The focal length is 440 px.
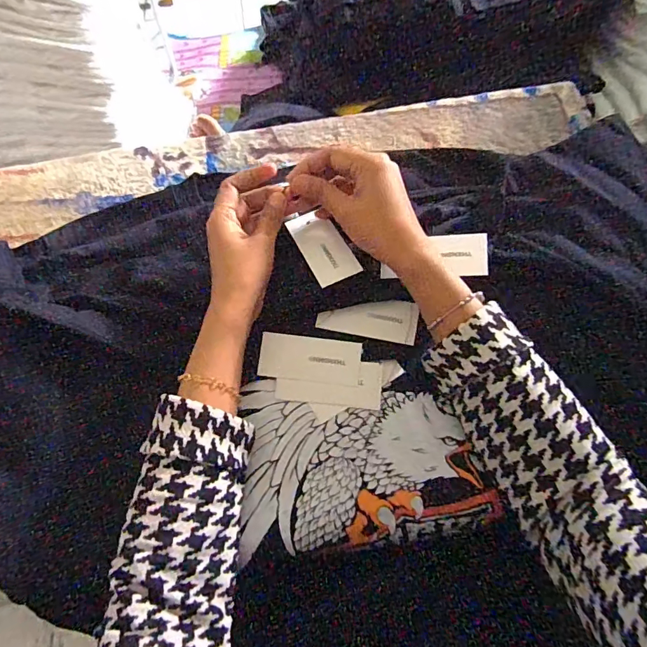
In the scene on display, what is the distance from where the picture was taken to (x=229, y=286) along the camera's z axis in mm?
354

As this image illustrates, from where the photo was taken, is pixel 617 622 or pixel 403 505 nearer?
pixel 617 622

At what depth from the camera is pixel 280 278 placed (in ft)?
1.350

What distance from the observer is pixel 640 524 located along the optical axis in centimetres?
26.6

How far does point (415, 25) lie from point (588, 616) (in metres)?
0.949

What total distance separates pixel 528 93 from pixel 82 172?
514mm

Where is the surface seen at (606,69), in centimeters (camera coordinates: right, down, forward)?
(61.0, -54.6, 100.9)

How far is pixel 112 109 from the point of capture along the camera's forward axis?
0.668m

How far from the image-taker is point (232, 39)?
50.50 inches

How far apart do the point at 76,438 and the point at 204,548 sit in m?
0.170

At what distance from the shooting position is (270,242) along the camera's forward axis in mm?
377

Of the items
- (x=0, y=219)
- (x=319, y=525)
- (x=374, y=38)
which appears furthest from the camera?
(x=374, y=38)

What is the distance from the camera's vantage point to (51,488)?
14.29 inches

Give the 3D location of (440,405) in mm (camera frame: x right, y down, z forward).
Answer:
(102, 72, 387)

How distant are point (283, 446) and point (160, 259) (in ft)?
0.739

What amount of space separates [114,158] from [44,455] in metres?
0.322

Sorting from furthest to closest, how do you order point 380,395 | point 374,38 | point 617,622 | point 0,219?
point 374,38 → point 0,219 → point 380,395 → point 617,622

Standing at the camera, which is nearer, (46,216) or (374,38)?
(46,216)

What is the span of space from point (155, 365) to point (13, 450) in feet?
0.449

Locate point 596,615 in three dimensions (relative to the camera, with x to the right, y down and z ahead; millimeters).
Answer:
(162, 174, 260)

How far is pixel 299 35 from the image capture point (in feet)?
3.076

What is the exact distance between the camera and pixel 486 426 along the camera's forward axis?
0.340m

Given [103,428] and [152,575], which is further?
[103,428]
